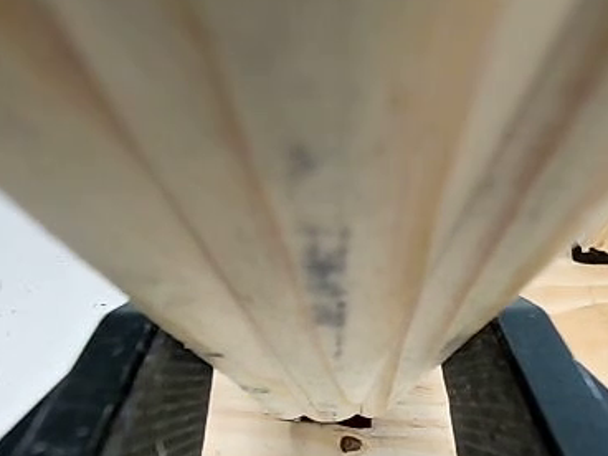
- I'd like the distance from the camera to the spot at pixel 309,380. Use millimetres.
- 80 mm or so.
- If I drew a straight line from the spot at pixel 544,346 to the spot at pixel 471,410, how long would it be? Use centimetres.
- About 1.6 cm apart.
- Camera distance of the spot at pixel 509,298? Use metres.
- I'd estimate 0.064 m.
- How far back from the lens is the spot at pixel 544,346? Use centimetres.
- Roughly 6.4 cm.
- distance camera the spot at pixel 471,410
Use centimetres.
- 7.3 cm from the camera.
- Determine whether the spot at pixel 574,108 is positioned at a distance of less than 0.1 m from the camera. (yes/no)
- Yes
